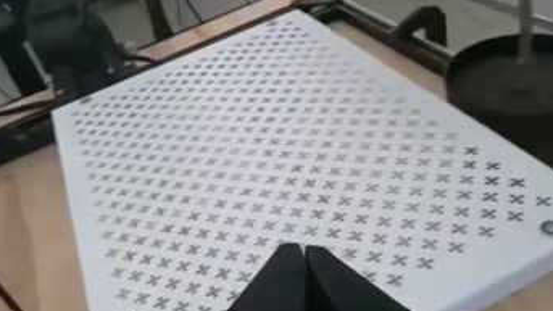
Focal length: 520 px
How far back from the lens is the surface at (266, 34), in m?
0.444 metres
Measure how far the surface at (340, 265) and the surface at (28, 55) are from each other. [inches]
44.0 inches
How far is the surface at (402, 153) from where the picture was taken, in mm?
289 millimetres
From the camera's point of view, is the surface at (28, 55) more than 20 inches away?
yes
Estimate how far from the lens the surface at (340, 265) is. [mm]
92 millimetres
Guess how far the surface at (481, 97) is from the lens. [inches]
16.8 inches
